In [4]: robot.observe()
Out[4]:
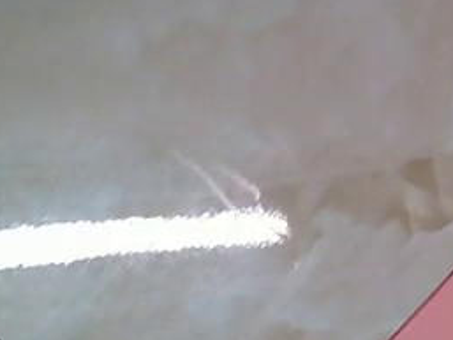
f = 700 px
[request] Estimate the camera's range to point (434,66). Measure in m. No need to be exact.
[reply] 0.14 m
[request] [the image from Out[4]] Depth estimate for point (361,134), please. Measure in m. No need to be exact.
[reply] 0.14 m
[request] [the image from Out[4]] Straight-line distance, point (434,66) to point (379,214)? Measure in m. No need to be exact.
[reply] 0.04 m
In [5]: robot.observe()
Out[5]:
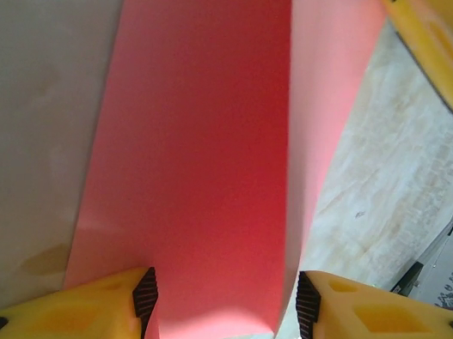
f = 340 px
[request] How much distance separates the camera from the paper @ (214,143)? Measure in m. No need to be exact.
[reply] 0.09 m
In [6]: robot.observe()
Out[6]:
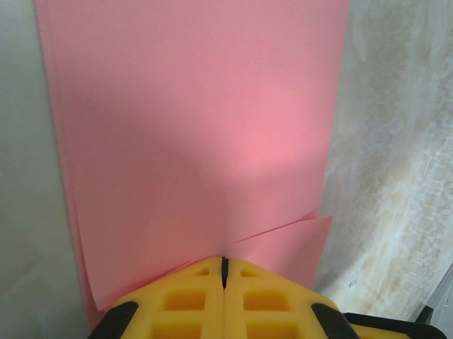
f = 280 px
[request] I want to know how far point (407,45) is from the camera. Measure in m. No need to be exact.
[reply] 0.15 m
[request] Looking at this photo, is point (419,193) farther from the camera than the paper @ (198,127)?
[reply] yes
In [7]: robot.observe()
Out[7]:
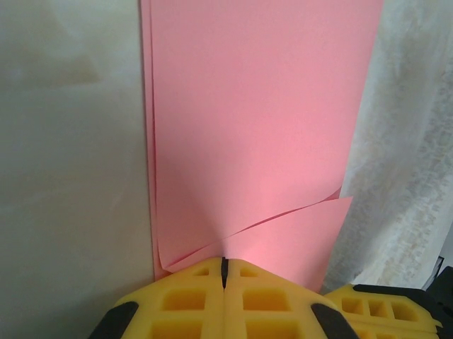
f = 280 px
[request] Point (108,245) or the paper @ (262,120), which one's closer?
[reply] point (108,245)
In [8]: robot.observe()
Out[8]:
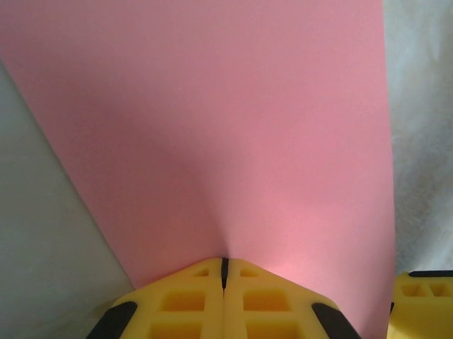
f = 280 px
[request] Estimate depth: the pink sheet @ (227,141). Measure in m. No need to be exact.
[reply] 0.08 m
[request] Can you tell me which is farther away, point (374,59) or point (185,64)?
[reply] point (374,59)
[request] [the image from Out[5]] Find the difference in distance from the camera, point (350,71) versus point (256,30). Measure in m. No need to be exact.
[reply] 0.04 m
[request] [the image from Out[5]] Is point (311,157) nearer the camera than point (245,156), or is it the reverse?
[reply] point (245,156)
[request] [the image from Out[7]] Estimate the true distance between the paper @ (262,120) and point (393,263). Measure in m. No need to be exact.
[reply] 0.27 m
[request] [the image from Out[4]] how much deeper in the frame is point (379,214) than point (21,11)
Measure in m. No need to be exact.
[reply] 0.05 m
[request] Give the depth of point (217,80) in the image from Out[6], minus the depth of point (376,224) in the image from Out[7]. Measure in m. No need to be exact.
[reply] -0.13 m
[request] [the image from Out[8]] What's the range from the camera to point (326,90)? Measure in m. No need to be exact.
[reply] 0.09 m
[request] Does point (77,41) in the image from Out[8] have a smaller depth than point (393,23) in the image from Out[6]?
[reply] yes
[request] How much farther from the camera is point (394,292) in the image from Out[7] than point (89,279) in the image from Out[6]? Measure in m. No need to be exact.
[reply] 0.08 m
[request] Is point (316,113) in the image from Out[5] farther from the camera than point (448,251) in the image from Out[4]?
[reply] no
